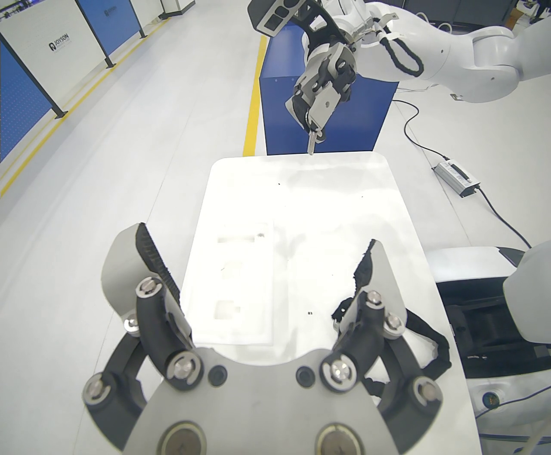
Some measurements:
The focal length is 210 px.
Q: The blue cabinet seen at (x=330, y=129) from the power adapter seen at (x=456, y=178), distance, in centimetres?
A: about 116.8 cm
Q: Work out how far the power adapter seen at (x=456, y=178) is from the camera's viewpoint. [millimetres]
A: about 1266 mm
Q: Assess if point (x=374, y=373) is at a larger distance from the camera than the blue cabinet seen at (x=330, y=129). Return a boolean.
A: false
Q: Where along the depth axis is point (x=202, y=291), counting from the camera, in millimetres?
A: about 468 mm
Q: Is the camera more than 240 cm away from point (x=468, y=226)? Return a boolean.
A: false
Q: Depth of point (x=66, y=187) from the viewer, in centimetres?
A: about 168.8 cm
